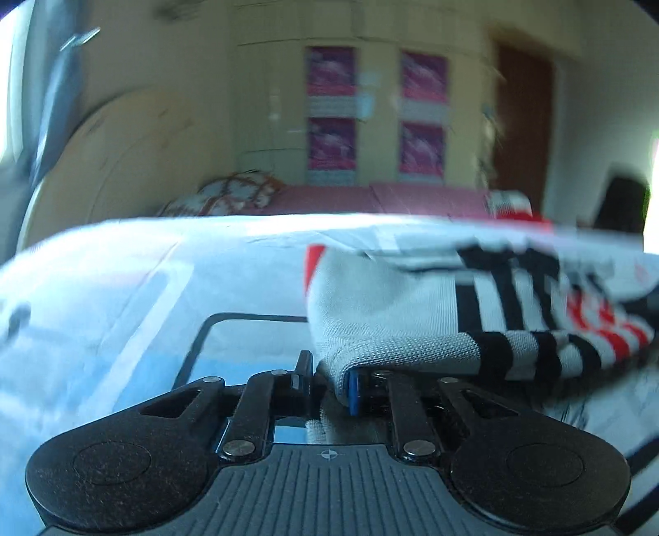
Input: distance from the pale blue sheet @ (123, 288) to the spot at (562, 275)?
Output: About 46.4cm
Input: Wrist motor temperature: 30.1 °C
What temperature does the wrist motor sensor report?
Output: 30.1 °C
Input: Is the camera closer to the pale blue sheet @ (123, 288) than to the spot at (540, 130)?
Output: Yes
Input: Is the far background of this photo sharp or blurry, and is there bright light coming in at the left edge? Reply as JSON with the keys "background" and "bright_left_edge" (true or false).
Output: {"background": "blurry", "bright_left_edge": true}
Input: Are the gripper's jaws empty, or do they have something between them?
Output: They have part of a knitted item between them.
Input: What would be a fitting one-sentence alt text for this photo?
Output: A black gripper holds a knitted item with black, white and red stripes over a bed in a bedroom.
